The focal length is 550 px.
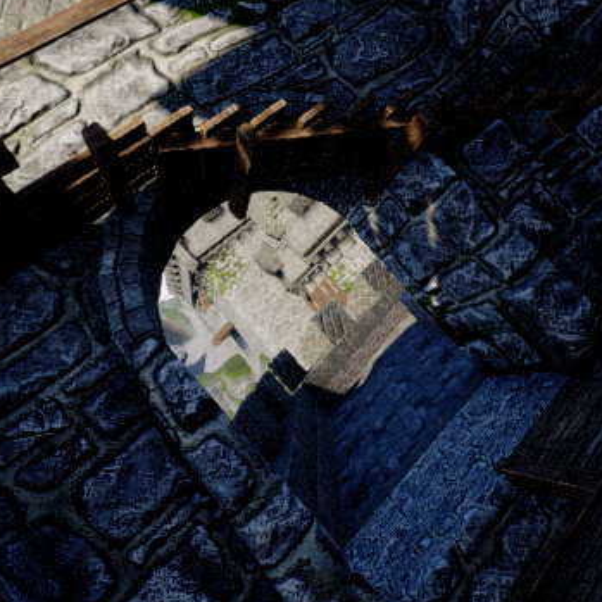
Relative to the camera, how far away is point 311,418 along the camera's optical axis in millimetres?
11875

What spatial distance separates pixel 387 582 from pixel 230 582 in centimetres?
156

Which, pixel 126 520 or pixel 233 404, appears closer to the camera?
pixel 126 520

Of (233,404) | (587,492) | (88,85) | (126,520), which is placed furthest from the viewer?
(233,404)

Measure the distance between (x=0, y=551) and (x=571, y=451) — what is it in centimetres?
421

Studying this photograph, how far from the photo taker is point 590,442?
4433mm

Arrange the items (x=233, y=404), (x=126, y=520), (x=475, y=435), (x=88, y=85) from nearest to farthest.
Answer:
1. (x=126, y=520)
2. (x=88, y=85)
3. (x=475, y=435)
4. (x=233, y=404)

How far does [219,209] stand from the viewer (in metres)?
41.1

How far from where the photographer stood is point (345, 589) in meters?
4.63

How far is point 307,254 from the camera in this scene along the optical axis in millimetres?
25250

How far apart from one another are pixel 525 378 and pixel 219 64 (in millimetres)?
4903

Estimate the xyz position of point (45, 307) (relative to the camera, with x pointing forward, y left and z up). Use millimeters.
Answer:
(4853, 2067, -2)

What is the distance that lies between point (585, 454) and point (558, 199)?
278cm

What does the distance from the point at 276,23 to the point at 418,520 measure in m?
5.37

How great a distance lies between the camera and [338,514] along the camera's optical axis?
7.86 metres

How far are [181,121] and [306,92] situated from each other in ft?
6.12

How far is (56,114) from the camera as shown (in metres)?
5.11

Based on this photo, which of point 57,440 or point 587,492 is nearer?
point 587,492

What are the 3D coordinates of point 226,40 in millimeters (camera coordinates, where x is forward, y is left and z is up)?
(5491, 776, 2731)

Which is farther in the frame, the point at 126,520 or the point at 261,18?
the point at 261,18

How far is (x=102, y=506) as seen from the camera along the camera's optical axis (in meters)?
4.71

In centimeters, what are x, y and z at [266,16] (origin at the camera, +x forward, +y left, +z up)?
(561, 38, 309)

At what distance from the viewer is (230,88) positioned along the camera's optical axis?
5413mm
